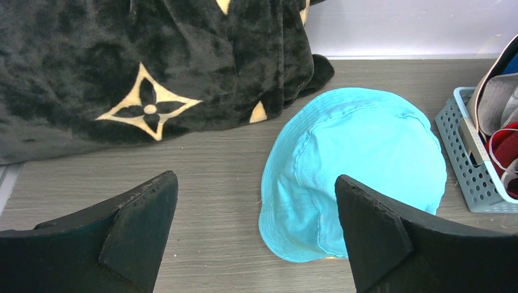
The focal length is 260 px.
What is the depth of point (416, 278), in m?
0.072
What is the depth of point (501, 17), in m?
0.560
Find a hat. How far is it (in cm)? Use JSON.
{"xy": [358, 135], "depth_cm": 23.1}
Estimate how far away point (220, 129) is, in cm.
50.1
